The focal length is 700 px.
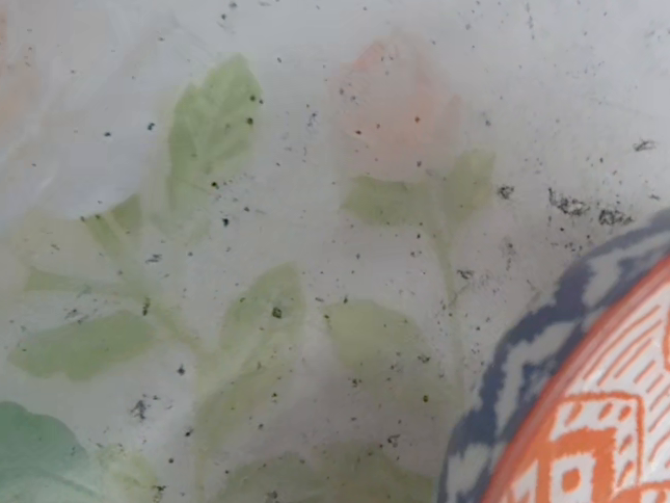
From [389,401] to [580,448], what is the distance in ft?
0.37

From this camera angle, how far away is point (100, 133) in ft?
0.83

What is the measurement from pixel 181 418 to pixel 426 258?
9.4cm

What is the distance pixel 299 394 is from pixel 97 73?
0.406 feet

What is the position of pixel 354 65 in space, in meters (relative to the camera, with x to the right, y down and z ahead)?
(0.008, -0.061, 0.243)

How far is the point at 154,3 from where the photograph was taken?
0.832 feet

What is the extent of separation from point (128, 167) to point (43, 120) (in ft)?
0.11

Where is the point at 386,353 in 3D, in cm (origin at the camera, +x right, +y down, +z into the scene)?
(1.9, 3.1, 23.5)

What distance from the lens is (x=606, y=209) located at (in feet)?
0.75

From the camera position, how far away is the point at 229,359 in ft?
0.80

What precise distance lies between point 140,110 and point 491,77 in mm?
121

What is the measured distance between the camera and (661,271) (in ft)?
0.26

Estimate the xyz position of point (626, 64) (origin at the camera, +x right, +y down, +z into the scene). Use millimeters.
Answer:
(103, -62, 231)

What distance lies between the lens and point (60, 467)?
9.72 inches

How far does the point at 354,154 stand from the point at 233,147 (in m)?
0.04

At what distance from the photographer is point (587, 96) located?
0.23 meters

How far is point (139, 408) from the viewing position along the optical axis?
245mm

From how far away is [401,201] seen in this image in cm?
23.8
